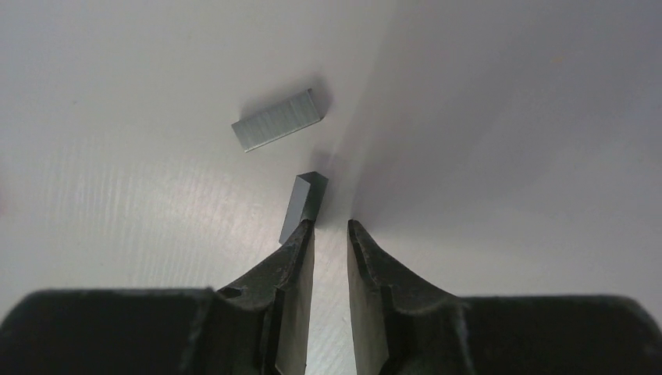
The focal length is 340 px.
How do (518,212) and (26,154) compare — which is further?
(26,154)

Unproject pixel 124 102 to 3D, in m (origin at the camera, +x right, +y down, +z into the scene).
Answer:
(-0.090, -0.037, 0.143)

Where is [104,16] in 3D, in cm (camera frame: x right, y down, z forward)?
(-9.0, -6.8, 13.1)

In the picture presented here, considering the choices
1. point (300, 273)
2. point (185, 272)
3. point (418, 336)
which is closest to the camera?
point (418, 336)

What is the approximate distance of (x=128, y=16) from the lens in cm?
12.9

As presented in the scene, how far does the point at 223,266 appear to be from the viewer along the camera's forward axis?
169mm

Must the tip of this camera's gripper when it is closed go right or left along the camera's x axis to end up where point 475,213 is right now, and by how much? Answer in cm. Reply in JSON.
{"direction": "right", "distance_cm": 6.0}

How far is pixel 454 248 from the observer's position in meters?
0.14

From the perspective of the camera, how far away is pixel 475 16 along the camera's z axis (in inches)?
4.39

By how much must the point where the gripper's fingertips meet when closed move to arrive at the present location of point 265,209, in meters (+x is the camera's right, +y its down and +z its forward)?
(-0.029, -0.007, 0.003)

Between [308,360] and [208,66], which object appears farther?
[308,360]

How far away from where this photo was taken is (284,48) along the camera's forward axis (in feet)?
0.41

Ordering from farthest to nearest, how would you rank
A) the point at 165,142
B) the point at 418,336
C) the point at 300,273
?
the point at 165,142 > the point at 300,273 > the point at 418,336

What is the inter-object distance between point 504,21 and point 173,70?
0.12m

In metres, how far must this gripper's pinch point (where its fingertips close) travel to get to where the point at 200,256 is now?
0.07

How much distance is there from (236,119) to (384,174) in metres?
0.07

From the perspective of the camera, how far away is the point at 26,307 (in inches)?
1.31

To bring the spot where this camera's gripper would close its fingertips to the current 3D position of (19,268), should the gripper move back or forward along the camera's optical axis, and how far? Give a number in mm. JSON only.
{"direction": "forward", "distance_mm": 44}

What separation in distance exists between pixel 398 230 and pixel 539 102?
7.2 cm

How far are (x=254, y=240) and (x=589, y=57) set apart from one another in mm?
149

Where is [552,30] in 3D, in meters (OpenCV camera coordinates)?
(0.072, -0.052, 0.110)

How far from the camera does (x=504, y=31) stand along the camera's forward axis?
0.11m

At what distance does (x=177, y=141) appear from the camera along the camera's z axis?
0.480 ft

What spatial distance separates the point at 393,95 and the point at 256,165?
2.51 inches

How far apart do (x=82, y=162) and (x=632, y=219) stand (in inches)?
9.42

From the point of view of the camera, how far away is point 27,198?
17.2cm
